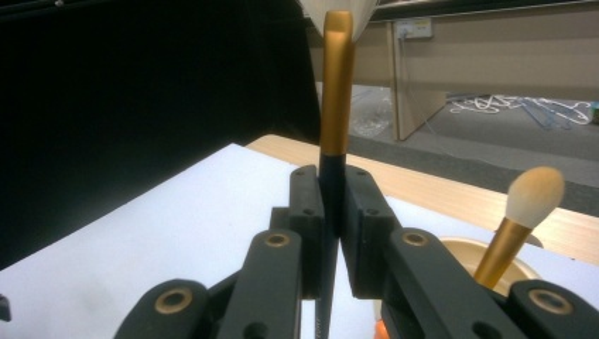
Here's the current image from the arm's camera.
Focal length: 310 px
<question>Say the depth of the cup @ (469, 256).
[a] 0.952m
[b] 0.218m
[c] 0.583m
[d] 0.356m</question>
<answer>b</answer>
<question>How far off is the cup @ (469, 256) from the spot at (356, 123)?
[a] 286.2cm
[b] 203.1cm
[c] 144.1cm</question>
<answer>b</answer>
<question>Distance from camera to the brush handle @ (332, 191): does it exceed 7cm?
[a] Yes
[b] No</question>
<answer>a</answer>
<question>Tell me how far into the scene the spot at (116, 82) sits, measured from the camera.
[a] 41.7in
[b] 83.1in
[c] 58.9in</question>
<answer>a</answer>
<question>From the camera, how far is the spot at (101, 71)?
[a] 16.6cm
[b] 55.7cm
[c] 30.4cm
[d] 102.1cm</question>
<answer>d</answer>
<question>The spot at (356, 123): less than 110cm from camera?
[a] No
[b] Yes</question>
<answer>a</answer>
